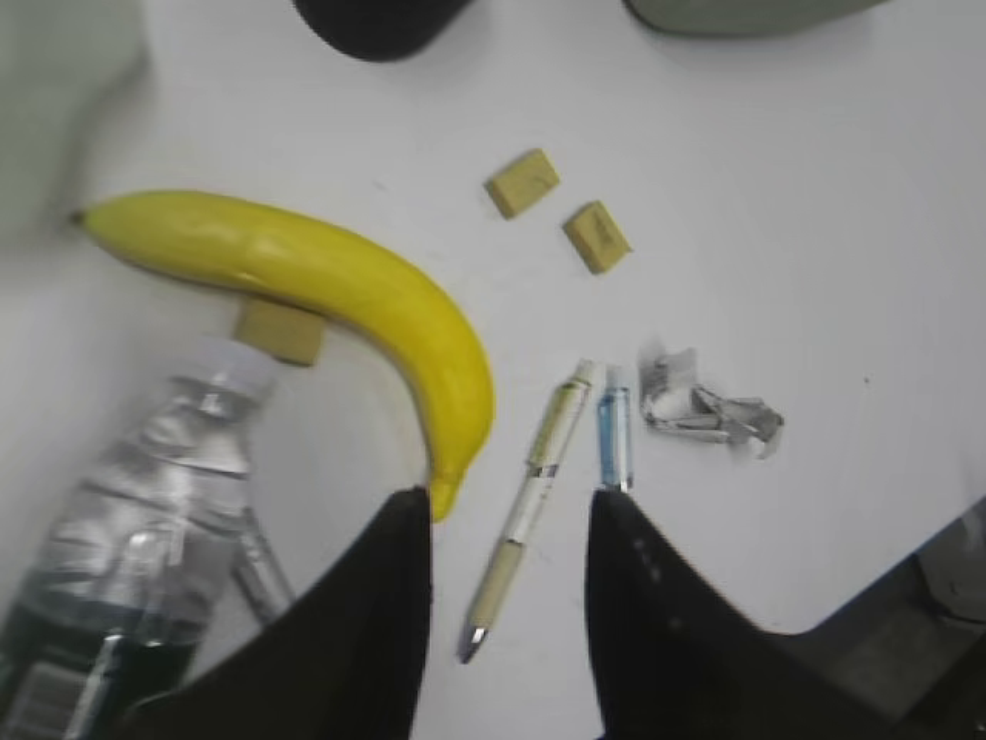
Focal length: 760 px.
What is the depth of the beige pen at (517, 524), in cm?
34.8
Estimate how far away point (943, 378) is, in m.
0.517
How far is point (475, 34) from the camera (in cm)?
36.1
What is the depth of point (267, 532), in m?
0.298
